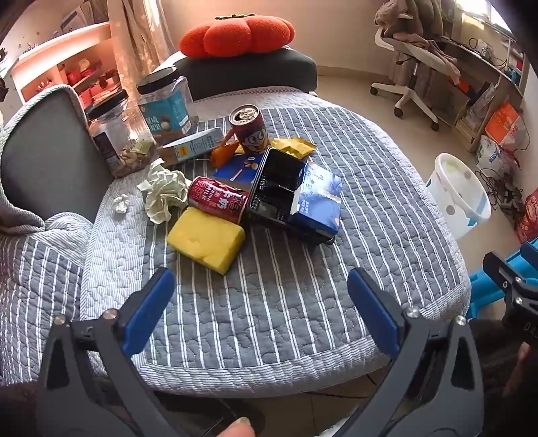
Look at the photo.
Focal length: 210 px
> In the real world, how wide is the yellow sponge in metres? Number only.
0.06
> If you stretched a string from the striped grey quilt at (279, 325) straight to the can at (223, 201), how long would it be in metres? Number only.
0.16
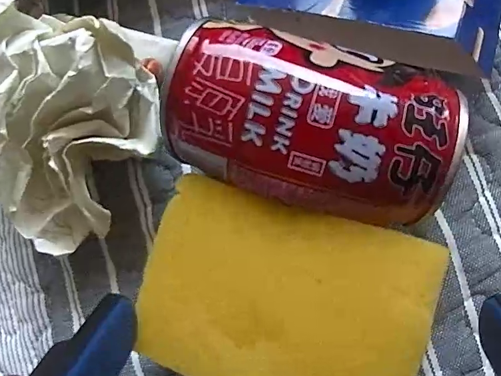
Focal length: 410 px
> If you stretched a string from the yellow sponge at (281, 307) straight to the red can at (284, 117), how long would it be in metres? Number only.
0.05
